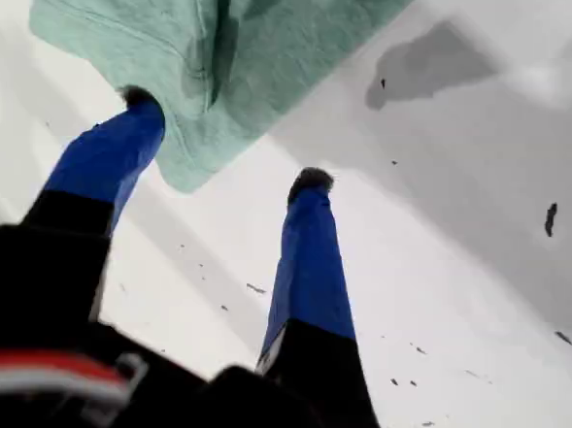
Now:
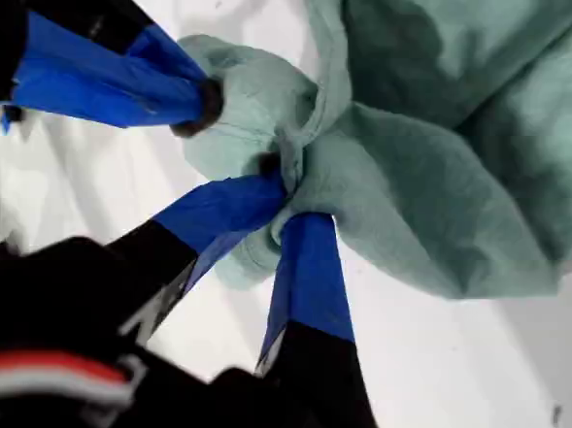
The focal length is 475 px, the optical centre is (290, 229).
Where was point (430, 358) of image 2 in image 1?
[354, 194]
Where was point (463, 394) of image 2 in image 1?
[406, 230]
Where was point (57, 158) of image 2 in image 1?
out of view
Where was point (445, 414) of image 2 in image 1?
[388, 261]
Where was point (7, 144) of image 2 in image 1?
out of view
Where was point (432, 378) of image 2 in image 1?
[362, 219]
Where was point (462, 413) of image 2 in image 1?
[409, 255]
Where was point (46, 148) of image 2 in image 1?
out of view
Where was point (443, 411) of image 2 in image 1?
[385, 258]
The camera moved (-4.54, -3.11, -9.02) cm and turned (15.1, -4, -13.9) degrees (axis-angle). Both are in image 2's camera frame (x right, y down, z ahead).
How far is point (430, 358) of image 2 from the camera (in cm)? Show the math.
In image 1: (354, 194)
Lens distortion: small
With the camera's turn undone = (354, 194) rotated by (-15.1, 4, 13.9) degrees = (381, 341)
Disparity in x = 381 - 430 = -49 px
Pixels from centre = 381 - 290 = 91 px
Depth = (focal length * move right - pixels from centre * move ahead) / disparity = (475 * (-4.54) - 91 * (-9.02)) / (-49) = (-2156.5 - (-820.82)) / (-49) = -1335.68 / (-49) = 27.3 cm
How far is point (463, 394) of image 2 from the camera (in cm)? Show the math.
In image 1: (406, 230)
Lens distortion: small
With the camera's turn undone = (406, 230) rotated by (-15.1, 4, 13.9) degrees = (428, 393)
Disparity in x = 428 - 463 = -35 px
Pixels from centre = 428 - 290 = 138 px
Depth = (focal length * move right - pixels from centre * move ahead) / disparity = (475 * (-4.54) - 138 * (-9.02)) / (-35) = (-2156.5 - (-1244.76)) / (-35) = -911.74 / (-35) = 26.0 cm
